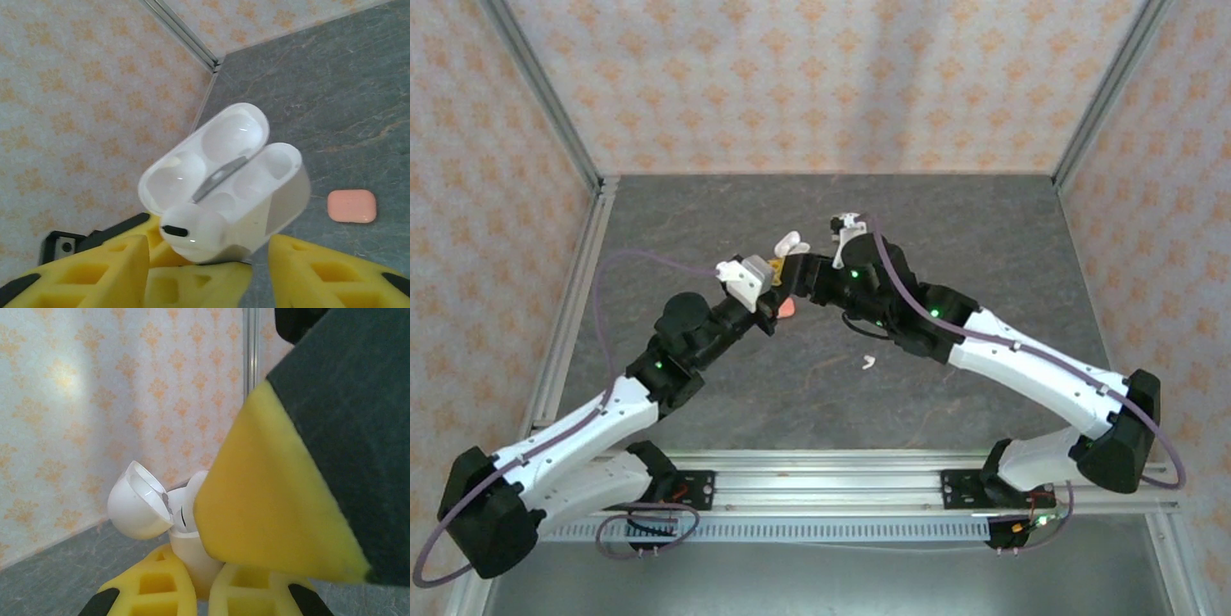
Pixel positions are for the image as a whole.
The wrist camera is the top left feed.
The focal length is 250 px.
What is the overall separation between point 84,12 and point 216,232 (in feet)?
2.228

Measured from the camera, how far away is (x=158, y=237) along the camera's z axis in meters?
0.112

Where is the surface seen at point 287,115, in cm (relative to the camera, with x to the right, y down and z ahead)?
(16.2, -7.4, 50.8)

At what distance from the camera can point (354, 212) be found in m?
0.333

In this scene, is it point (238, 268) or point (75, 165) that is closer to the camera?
point (238, 268)

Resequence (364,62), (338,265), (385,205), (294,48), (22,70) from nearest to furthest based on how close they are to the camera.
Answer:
(338,265) → (385,205) → (364,62) → (22,70) → (294,48)

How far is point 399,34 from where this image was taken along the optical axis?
1.386 ft

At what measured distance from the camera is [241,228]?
0.298 feet

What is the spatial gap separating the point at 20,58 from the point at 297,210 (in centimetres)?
62.1

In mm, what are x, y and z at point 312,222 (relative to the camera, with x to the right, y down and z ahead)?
(161, 107, 381)

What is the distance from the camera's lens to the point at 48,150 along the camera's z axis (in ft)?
1.797

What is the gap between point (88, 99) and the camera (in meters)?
0.600

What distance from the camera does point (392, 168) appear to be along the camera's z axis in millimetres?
342

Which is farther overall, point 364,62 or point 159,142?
point 159,142

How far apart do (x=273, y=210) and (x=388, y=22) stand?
20.73 inches

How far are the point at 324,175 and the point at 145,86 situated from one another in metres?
0.519

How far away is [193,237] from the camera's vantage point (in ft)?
0.286
